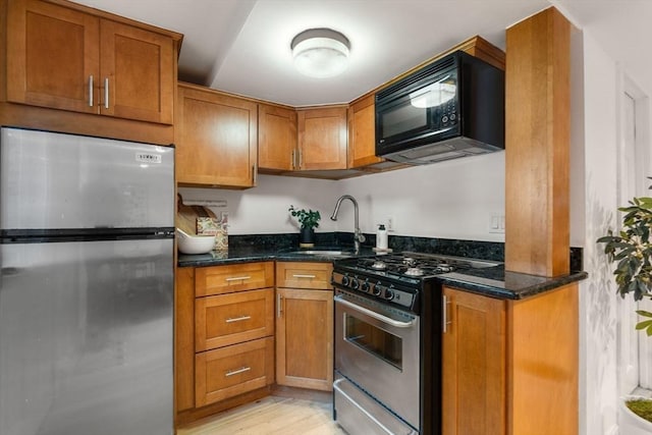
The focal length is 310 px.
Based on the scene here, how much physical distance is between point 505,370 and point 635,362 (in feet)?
6.18

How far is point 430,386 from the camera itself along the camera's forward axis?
4.59 ft

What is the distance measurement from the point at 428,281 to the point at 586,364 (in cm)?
88

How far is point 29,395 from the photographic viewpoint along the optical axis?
132cm

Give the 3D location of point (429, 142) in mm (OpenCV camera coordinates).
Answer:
(559, -407, 1674)

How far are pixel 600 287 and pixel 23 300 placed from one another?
2730mm

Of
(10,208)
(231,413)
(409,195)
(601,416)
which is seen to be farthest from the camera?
(409,195)

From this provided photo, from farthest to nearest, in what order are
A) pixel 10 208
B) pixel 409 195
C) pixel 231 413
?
pixel 409 195 > pixel 231 413 > pixel 10 208

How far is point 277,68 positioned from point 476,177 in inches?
56.5

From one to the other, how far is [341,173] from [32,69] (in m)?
2.03

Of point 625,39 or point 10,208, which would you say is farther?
point 625,39

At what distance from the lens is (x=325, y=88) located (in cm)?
220

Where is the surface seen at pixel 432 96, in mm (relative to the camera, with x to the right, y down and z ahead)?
(570, -649, 1657)

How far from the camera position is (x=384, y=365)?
157 cm

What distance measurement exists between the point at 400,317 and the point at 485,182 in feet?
3.50

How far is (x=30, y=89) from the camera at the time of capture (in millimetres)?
1404

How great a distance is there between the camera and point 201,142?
2178mm

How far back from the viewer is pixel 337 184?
3.15 metres

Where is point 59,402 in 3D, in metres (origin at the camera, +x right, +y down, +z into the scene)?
(-1.19, 0.83, 1.38)

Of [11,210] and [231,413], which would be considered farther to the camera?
[231,413]

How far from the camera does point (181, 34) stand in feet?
5.67

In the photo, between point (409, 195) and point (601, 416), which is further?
point (409, 195)

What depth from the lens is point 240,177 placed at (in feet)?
7.64
